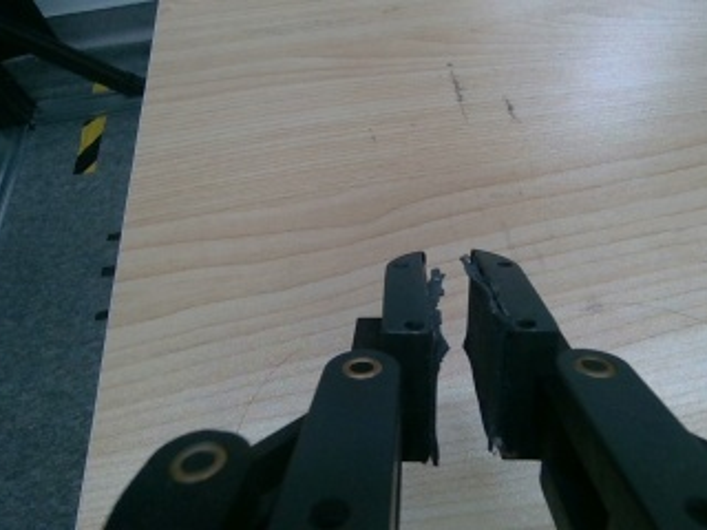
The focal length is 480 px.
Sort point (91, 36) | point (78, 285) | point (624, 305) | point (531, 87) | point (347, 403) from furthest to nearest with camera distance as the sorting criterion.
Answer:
point (91, 36) > point (78, 285) > point (531, 87) > point (624, 305) > point (347, 403)

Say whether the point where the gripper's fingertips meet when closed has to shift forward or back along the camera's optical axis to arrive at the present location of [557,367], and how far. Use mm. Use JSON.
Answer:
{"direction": "back", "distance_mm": 41}

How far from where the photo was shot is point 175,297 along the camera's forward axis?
0.18 metres

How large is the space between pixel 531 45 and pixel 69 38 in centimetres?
137.7

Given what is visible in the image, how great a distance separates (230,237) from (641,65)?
0.676 feet

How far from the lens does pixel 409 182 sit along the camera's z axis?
196 mm

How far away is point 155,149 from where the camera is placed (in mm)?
225

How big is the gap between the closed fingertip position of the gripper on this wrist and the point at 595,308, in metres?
0.08

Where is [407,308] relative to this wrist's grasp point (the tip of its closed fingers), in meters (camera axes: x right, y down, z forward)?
(-0.010, 0.000, -0.026)

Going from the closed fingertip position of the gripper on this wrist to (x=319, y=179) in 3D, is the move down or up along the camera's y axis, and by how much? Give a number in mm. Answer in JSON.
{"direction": "up", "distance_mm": 43}

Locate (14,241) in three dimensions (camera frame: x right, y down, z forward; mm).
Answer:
(-681, -47, 1030)

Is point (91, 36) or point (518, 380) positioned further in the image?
point (91, 36)

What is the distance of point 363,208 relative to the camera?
0.628 ft

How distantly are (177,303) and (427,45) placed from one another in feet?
0.57

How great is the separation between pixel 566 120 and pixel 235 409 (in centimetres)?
17.8

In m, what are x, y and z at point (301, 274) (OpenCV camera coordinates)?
(-0.019, 0.004, 0.179)

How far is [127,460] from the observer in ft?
0.50

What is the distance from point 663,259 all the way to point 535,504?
0.10 m

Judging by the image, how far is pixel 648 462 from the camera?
51mm

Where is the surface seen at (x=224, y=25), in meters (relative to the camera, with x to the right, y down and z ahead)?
(-0.071, -0.133, 0.271)

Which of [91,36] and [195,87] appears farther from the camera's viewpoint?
[91,36]

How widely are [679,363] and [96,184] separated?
3.831 ft

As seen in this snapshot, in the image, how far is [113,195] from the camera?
3.482 ft

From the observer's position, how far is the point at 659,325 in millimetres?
149

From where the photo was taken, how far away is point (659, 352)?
145 mm

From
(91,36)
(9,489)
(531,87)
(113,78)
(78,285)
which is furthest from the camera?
(91,36)

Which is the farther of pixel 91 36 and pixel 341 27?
pixel 91 36
